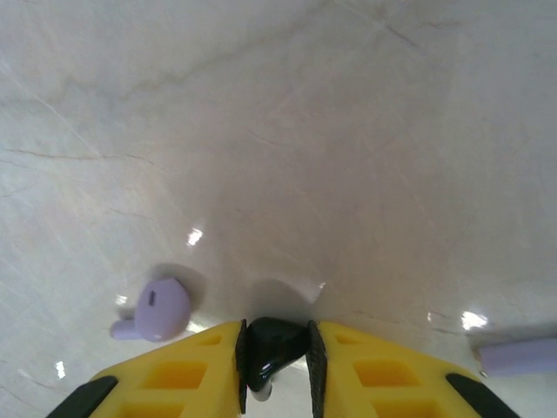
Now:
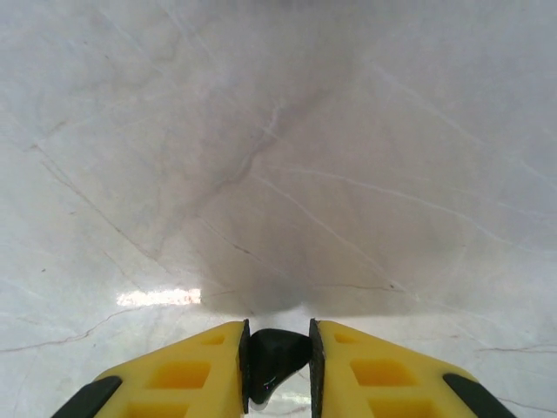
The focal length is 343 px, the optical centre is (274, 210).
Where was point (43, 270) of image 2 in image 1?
out of view
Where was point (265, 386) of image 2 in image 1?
moved
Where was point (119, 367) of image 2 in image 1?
on the gripper
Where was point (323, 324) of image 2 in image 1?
on the gripper
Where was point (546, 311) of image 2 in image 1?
out of view
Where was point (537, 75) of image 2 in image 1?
out of view
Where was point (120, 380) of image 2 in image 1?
on the gripper
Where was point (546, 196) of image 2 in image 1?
out of view
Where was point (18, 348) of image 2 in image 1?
out of view
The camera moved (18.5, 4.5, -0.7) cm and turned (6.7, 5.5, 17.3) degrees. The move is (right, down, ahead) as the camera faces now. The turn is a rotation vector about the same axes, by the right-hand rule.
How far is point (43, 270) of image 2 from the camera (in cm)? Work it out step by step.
In image 1: out of view, so can't triangulate
Depth ≈ 10.0 cm
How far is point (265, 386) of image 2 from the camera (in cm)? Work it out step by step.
In image 1: it moved, so can't triangulate
Depth ≈ 8.5 cm
